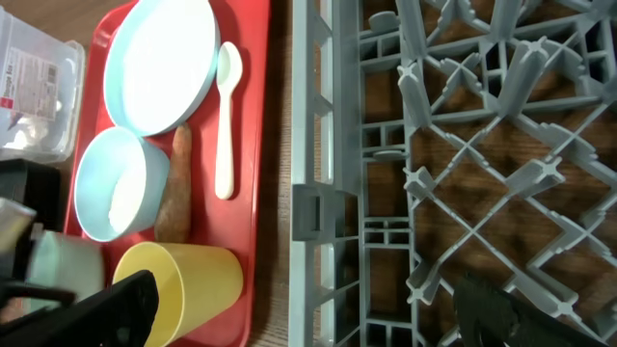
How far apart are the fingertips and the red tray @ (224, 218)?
0.225 meters
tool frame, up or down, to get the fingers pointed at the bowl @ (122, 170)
Down
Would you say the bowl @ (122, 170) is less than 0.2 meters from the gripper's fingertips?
No
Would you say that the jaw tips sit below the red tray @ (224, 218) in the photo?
Yes
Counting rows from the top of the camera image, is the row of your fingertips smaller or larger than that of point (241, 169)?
Larger
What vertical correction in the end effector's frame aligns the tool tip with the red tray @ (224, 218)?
Down: 0.096 meters
